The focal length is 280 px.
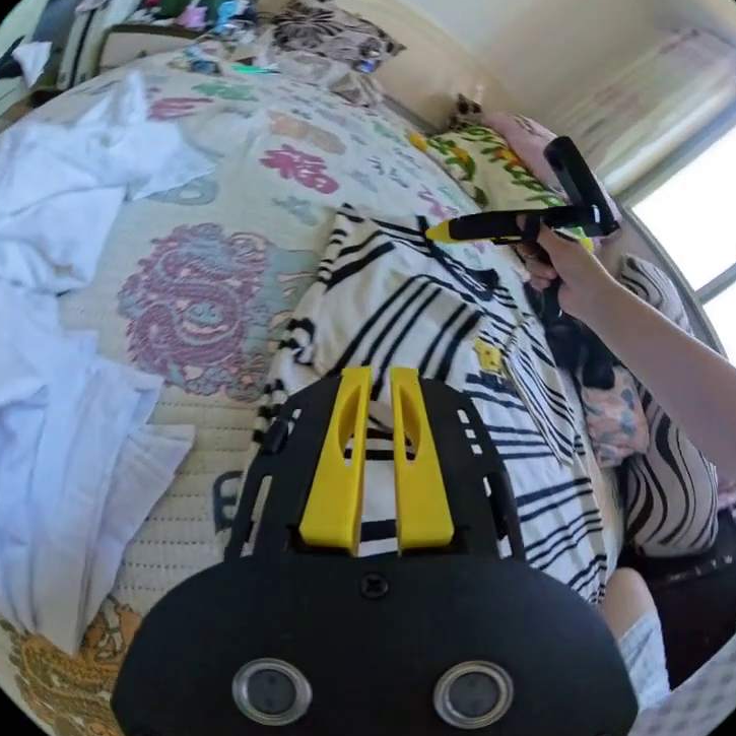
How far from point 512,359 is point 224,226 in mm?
435

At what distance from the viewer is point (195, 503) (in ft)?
0.457

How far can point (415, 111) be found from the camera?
126.9 cm

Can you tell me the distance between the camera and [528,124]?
3.122 ft

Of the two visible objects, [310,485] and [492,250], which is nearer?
[310,485]

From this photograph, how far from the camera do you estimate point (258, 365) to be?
0.659 feet

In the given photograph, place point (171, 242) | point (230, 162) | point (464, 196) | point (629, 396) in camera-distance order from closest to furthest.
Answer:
point (171, 242), point (230, 162), point (629, 396), point (464, 196)

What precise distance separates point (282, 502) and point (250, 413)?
0.416ft

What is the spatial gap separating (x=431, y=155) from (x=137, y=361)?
119.8cm

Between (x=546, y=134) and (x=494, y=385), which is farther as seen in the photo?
(x=546, y=134)

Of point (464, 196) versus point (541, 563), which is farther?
point (464, 196)

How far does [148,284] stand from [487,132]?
1648 millimetres

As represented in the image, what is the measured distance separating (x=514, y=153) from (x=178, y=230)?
1.443m

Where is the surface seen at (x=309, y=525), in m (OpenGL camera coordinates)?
(-0.015, -0.039, -0.064)

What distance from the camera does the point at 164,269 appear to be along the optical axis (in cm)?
18.9

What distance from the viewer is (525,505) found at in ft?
0.928

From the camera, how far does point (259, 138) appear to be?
35.2 centimetres

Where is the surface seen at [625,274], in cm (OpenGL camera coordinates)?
(95.1, 34.6, -75.1)

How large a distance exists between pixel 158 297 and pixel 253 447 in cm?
13.3

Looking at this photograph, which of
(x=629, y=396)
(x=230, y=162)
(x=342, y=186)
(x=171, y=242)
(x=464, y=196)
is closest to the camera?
(x=171, y=242)

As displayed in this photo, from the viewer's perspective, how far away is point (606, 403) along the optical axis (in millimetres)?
551

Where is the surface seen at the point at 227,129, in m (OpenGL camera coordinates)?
(-0.224, 0.367, -0.318)

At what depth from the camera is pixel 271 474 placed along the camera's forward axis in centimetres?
7.6
